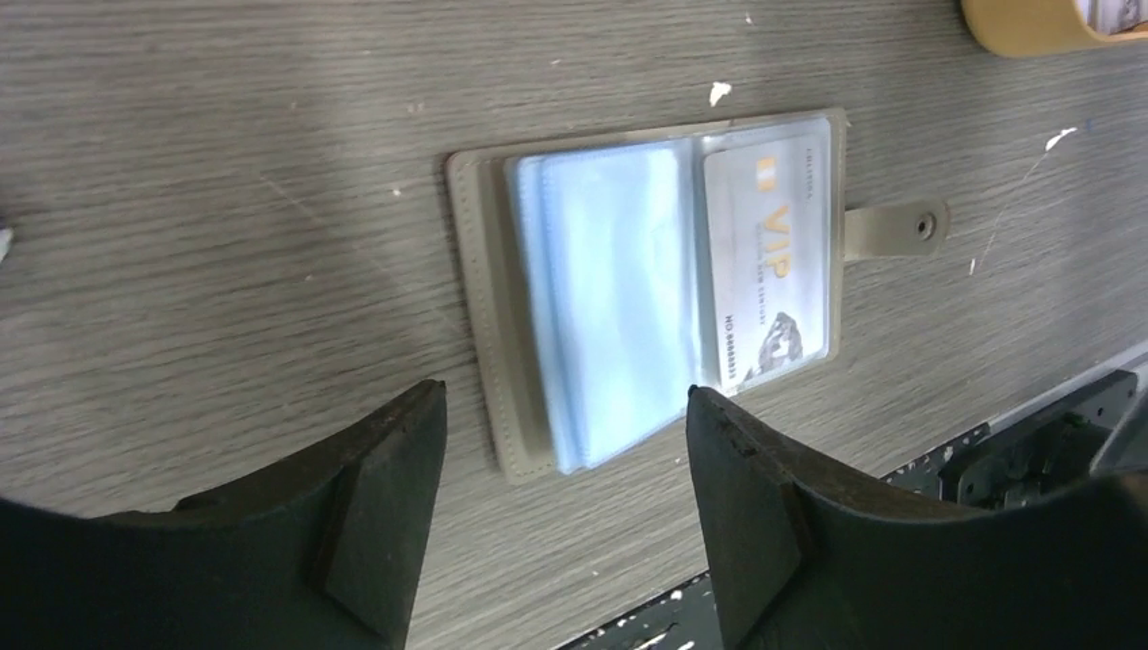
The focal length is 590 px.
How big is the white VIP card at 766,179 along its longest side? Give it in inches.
3.4 in.
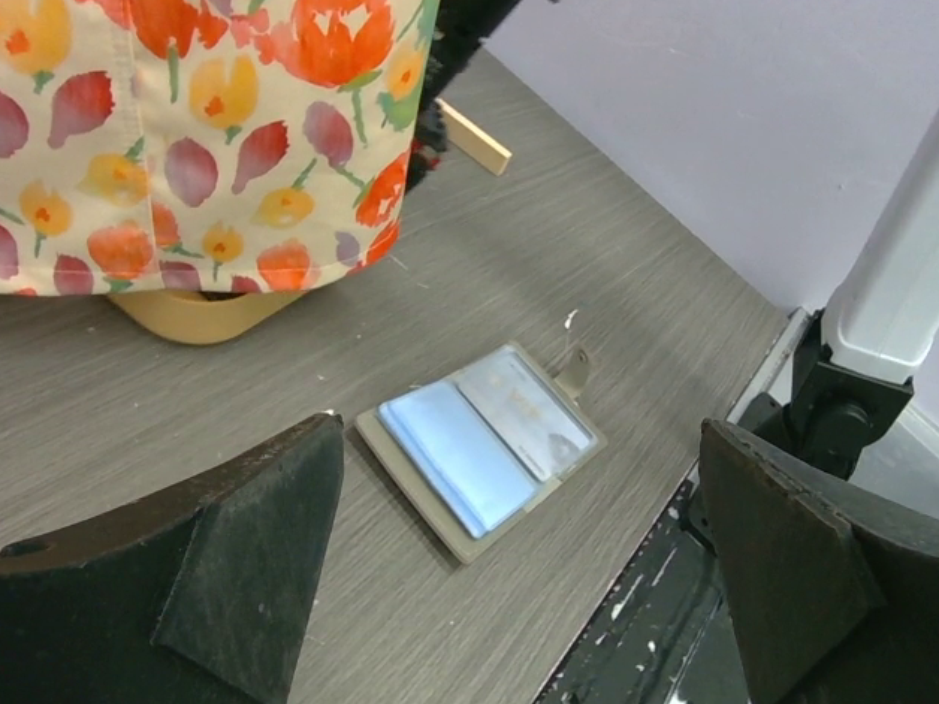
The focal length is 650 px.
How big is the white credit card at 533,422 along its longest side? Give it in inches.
3.7 in.
